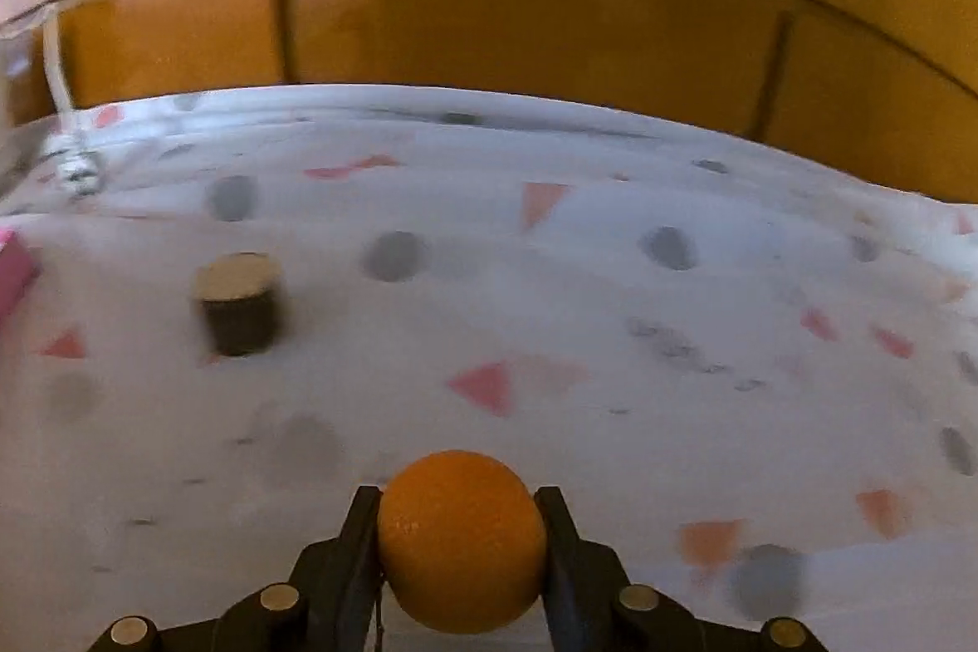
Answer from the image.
Give me the range from the camera to the orange. approximately 8.8cm
gripper aperture needed for the orange? approximately 3.2cm
